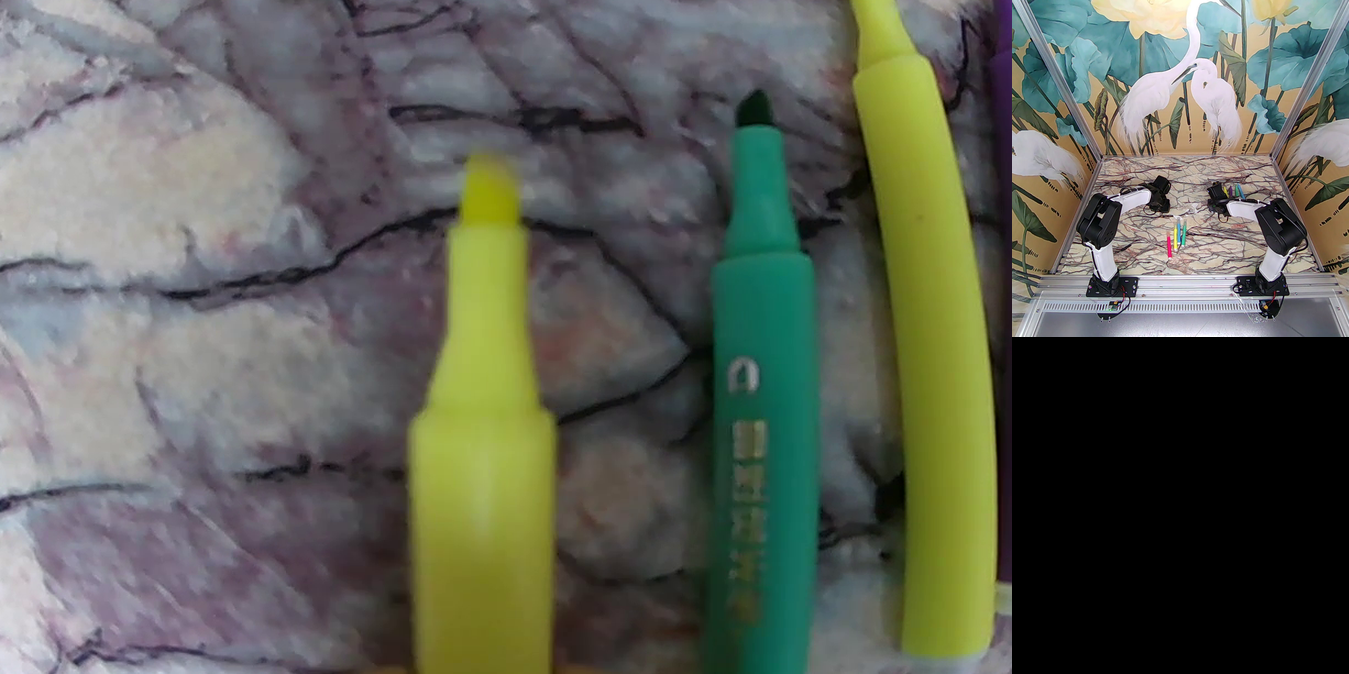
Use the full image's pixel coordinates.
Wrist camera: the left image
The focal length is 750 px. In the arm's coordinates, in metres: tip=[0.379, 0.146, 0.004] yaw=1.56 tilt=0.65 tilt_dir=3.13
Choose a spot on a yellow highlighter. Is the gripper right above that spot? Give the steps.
Yellow highlighter: pixel (481, 410)
Spot straight below the gripper: (505, 641)
Offset right in the image ≈ -0.003 m
Offset up in the image ≈ 0.032 m
Image right, in the arm's axes = (cos(yaw), sin(yaw)) = (cos(1.56), sin(1.56)) = (0.011, 1.000)
Image up, in the arm's axes = (-sin(yaw), cos(yaw)) = (-1.000, 0.011)
Move = offset right * image right + offset up * image up = -0.003 * (0.011, 1.000) + 0.032 * (-1.000, 0.011) = (-0.032, -0.003) m
Target = tip + move = (0.379, 0.146) + (-0.032, -0.003) = (0.347, 0.143) m
Distance to move = sqrt((-0.032)^2 + (-0.003)^2) = 0.032 m
Lined up (within 0.02 m)? 0.032 >= 0.02, so no
